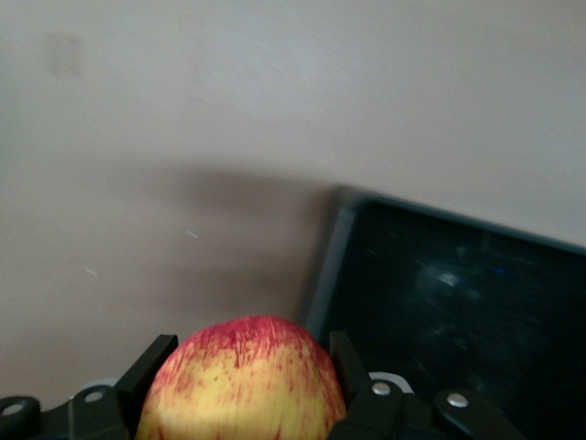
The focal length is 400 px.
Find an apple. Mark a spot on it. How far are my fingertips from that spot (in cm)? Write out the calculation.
Where the fingertips would meet: at (254, 350), depth ≈ 16.4 cm
Apple: at (242, 382), depth ≈ 11.6 cm
Forward = object depth - fingertip depth = 11.6 - 16.4 = -4.8 cm
Right of the fingertips ≈ 0.0 cm
Down from the fingertips ≈ -0.8 cm
Total distance = sqrt(forward^2 + right^2 + down^2) = sqrt((-4.8)^2 + 0.0^2 + (-0.8)^2) = 4.9 cm
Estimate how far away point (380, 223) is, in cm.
32.9
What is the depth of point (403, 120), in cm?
31.4
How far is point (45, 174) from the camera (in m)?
0.310
